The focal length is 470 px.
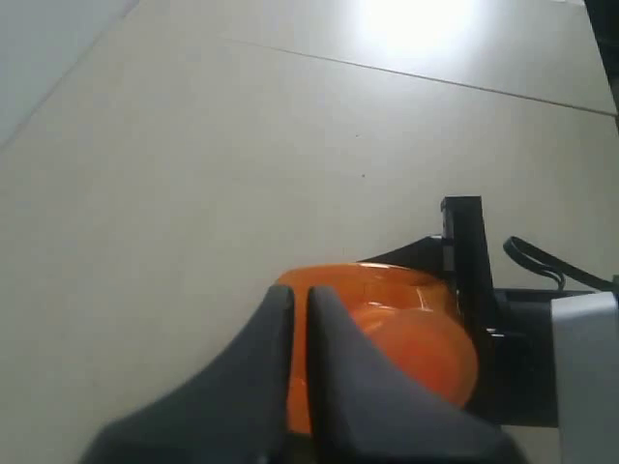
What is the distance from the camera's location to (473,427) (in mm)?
59

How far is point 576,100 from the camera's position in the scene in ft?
2.140

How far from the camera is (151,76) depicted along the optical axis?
652mm

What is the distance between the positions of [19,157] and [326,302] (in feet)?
1.832

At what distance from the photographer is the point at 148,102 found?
0.617 m

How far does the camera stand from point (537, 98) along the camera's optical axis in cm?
65.2

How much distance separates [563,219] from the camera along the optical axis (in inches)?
20.57

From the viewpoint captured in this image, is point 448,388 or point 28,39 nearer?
point 448,388

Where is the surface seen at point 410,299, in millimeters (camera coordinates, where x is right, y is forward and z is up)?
(52, 241, -45)

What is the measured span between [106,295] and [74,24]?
0.383 metres

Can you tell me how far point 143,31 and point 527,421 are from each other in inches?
27.72

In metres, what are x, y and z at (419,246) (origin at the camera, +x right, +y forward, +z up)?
(0.061, 0.258, -0.019)

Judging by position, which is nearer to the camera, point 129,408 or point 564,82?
point 129,408

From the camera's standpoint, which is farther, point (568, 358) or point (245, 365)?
point (568, 358)

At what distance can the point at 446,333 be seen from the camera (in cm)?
22.3

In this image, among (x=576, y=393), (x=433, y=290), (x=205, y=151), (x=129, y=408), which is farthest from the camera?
(x=205, y=151)

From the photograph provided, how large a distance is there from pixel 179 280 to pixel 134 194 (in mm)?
124

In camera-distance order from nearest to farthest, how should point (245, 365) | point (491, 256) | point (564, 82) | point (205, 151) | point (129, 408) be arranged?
point (245, 365)
point (129, 408)
point (491, 256)
point (205, 151)
point (564, 82)

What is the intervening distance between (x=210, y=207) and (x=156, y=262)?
8.3 centimetres

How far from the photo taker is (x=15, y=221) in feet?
1.614

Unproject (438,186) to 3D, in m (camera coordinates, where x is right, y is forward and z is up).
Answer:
(0.151, 0.547, 0.028)

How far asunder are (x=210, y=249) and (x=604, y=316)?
36.7 centimetres

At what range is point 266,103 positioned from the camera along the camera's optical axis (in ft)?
2.054
